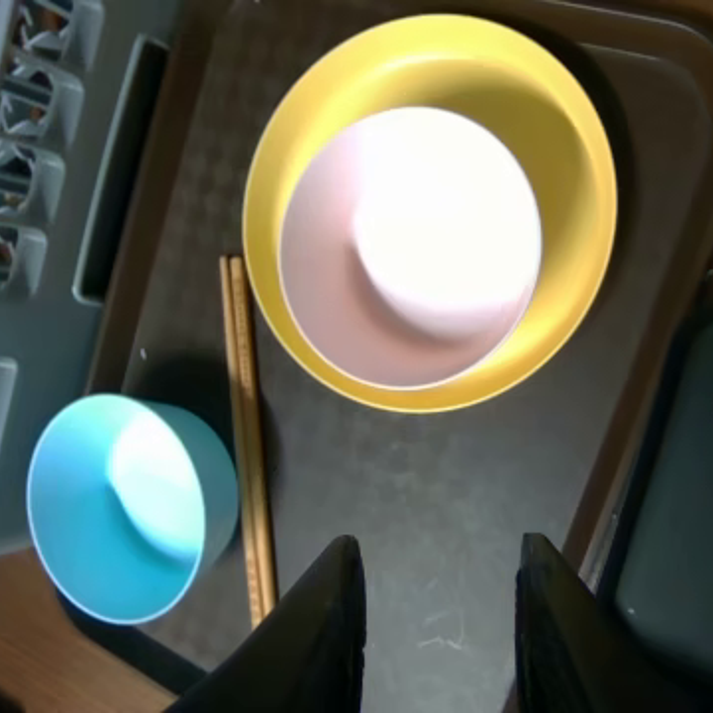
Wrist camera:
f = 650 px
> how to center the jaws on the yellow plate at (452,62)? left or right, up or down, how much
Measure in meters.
right: 0.008 / up: 0.071
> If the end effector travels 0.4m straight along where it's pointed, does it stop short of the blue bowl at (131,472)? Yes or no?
no
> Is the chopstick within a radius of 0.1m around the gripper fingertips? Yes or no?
no
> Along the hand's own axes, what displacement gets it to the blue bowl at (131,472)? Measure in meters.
left: 0.179 / down: 0.150 / forward: 0.242
